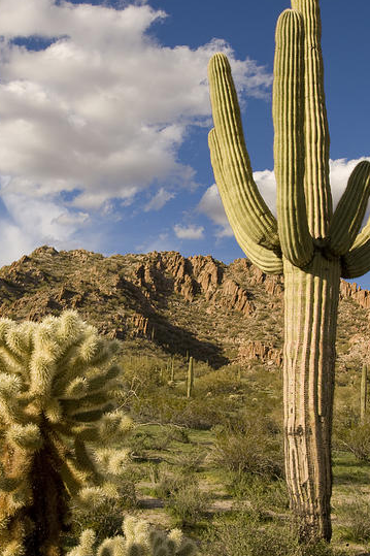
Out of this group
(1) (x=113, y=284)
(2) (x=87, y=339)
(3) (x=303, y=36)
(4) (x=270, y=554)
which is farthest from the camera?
(1) (x=113, y=284)

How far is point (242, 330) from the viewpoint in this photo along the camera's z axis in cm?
5898

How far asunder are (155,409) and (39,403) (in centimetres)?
1702

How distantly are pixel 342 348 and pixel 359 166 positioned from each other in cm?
4338

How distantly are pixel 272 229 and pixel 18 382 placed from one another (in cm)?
625

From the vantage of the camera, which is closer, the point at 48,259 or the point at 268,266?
the point at 268,266

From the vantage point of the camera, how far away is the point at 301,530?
7.01 metres

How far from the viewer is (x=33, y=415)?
222cm

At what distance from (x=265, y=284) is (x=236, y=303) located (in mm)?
7016

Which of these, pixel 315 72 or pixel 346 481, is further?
pixel 346 481

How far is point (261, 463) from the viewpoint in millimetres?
12053

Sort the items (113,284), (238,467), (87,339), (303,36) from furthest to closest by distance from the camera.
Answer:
(113,284), (238,467), (303,36), (87,339)

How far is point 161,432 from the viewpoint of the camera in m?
17.2

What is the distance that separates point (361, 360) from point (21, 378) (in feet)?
152

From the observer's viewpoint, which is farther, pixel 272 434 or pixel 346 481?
pixel 272 434

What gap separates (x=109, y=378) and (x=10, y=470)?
60 centimetres

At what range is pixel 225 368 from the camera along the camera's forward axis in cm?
3390

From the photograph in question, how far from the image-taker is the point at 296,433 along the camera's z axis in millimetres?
7199

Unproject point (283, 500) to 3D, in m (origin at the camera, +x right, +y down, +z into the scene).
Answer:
(1.84, 4.18, 9.59)

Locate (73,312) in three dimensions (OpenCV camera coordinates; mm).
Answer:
(-530, 163, 2381)

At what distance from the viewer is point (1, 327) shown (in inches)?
96.0

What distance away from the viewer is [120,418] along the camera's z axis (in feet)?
8.08

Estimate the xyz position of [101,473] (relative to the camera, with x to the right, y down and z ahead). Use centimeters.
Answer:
(-39, 91, 233)
